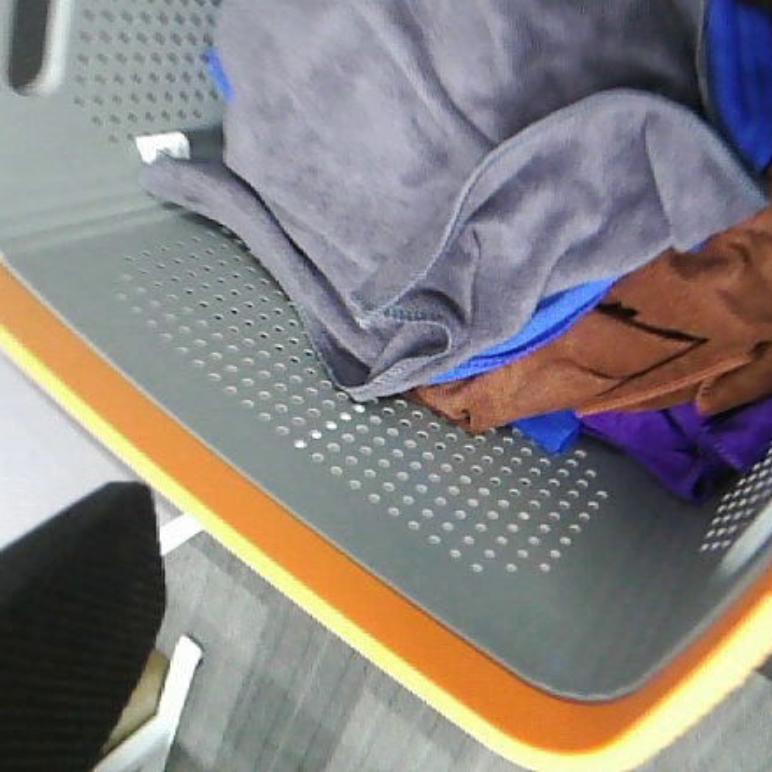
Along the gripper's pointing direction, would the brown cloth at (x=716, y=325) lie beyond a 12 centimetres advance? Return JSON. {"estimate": true}
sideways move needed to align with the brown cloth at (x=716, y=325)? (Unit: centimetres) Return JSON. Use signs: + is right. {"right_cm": 8.8}
